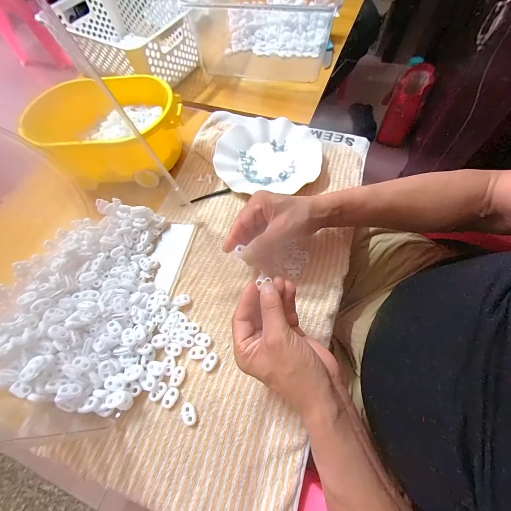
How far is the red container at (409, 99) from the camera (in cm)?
107.7
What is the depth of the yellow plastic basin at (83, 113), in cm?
44.1
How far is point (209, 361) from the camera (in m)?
0.317
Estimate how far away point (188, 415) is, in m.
0.291
